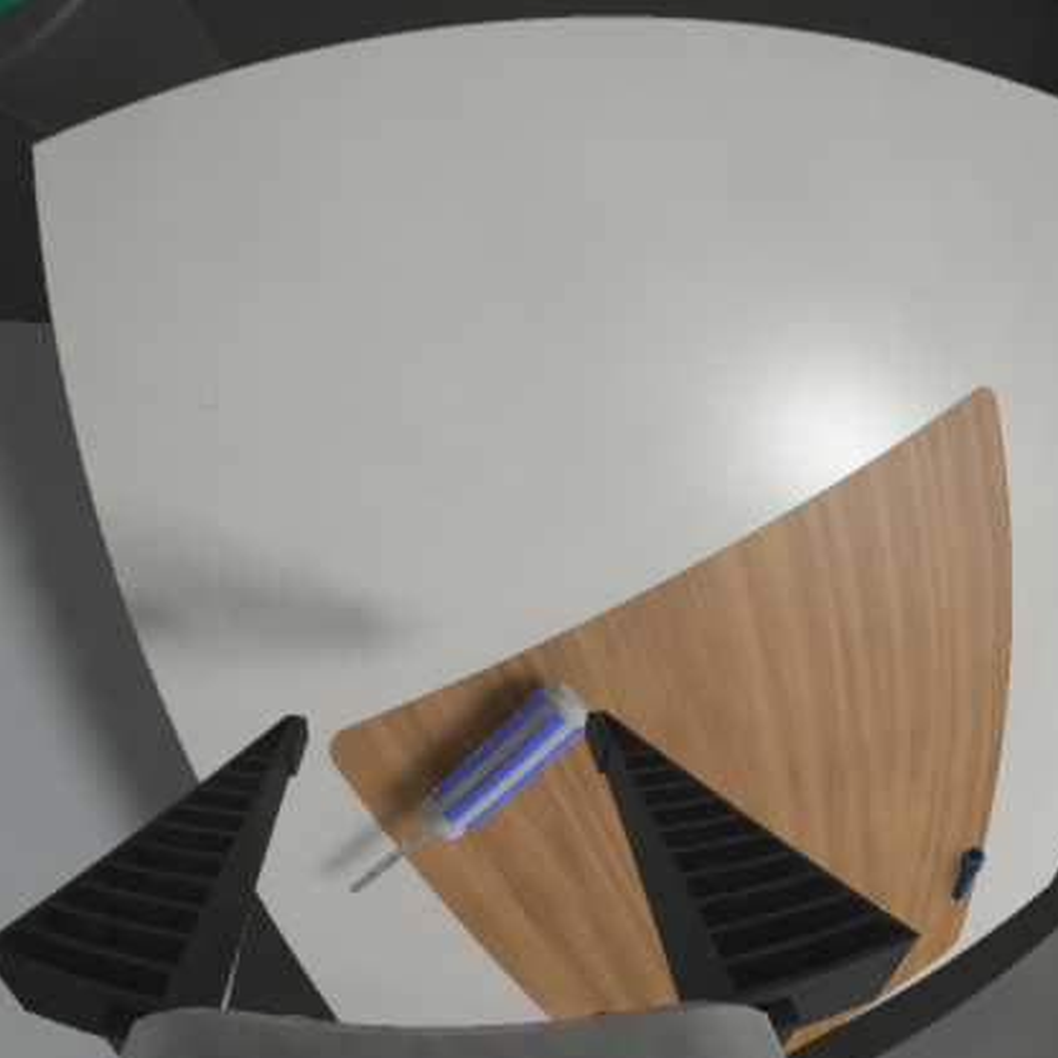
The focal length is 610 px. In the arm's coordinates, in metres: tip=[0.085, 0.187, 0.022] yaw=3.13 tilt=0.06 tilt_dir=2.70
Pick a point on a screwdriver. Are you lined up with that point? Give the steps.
Screwdriver: at (494, 769)
Going straight down, the gripper lands at: (437, 643)
Error right in the picture ~ 0.017 m
Error up in the picture ~ -0.039 m
Picture right, in the arm's axes = (cos(yaw), sin(yaw)) = (cos(3.13), sin(3.13)) = (-1.000, 0.012)
Picture up, in the arm's axes = (-sin(yaw), cos(yaw)) = (-0.012, -1.000)
Move = error right * picture right + error up * picture up = 0.017 * (-1.000, 0.012) + (-0.039) * (-0.012, -1.000) = (-0.017, 0.039) m
New position = tip + move = (0.085, 0.187) + (-0.017, 0.039) = (0.068, 0.226) m
Length of the move = sqrt((-0.017)**2 + 0.039**2) = 0.043 m
Lined up (within 0.02 m)? 0.043 >= 0.02, so no
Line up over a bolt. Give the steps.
Bolt: at (970, 868)
Going straight down, the gripper lands at: (437, 643)
Error right in the picture ~ 0.358 m
Error up in the picture ~ -0.220 m
Picture right, in the arm's axes = (cos(yaw), sin(yaw)) = (cos(3.13), sin(3.13)) = (-1.000, 0.012)
Picture up, in the arm's axes = (-sin(yaw), cos(yaw)) = (-0.012, -1.000)
Move = error right * picture right + error up * picture up = 0.358 * (-1.000, 0.012) + (-0.220) * (-0.012, -1.000) = (-0.355, 0.224) m
New position = tip + move = (0.085, 0.187) + (-0.355, 0.224) = (-0.270, 0.411) m
Length of the move = sqrt((-0.355)**2 + 0.224**2) = 0.420 m
Lined up to begin with (within 0.02 m)? 0.420 >= 0.02, so no
